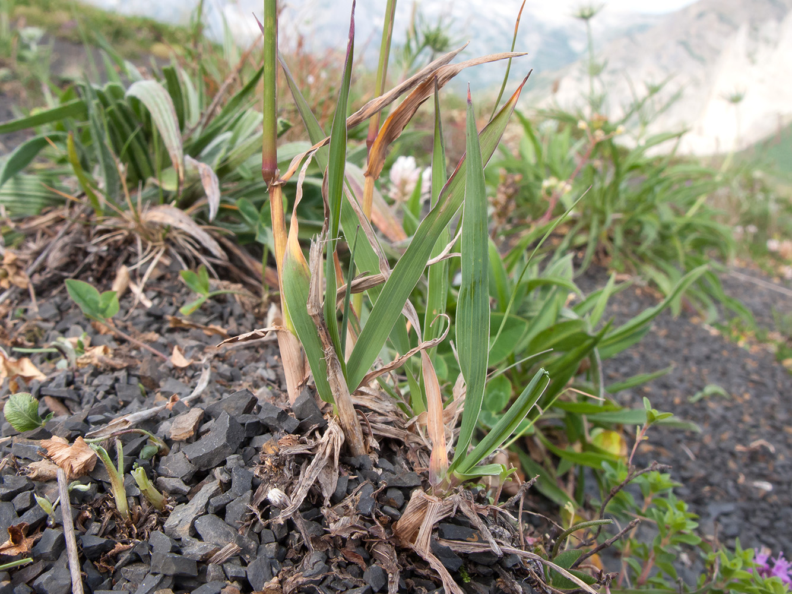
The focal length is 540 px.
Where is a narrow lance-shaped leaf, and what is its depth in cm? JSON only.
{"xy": [473, 290], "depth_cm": 20.6}
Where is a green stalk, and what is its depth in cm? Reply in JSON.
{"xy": [115, 476], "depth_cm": 20.1}
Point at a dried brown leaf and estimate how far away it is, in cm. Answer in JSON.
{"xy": [71, 455], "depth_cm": 21.2}
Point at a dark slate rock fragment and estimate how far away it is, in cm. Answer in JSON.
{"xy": [215, 444], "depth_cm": 22.7}
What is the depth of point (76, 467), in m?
0.210
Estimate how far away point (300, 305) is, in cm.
21.5
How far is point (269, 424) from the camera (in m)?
0.234
